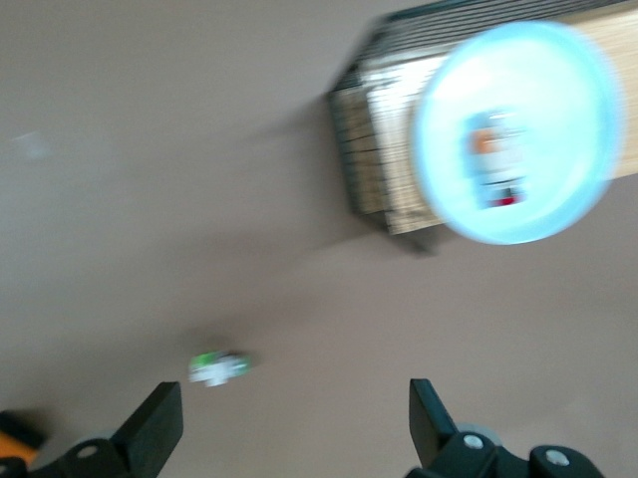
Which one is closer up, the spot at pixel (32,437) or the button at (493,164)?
button at (493,164)

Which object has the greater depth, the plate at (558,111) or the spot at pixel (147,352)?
spot at pixel (147,352)

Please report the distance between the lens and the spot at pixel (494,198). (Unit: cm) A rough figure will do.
33

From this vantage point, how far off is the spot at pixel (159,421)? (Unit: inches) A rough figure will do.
5

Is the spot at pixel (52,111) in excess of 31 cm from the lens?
Yep

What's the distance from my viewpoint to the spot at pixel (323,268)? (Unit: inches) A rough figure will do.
21

